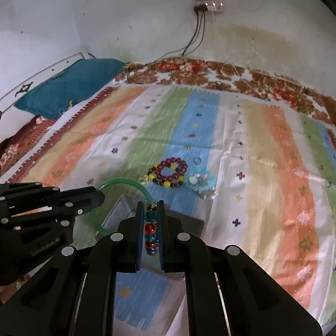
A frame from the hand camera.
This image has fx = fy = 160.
Query: Which is closer to where the photo was taken from, the box @ column 187, row 222 or the teal pillow @ column 68, row 83?
Result: box
Query: the depth at the surface at column 125, row 132? In mm, please. Number only.
Result: 473
Query: Tell me how far into the scene the surface at column 228, row 257 sits, measured from the camera. In mm, please. Number only.
Result: 63
Query: Tell me the distance between the camera and the surface at column 42, row 142. In mm, please. Number only.
Result: 488
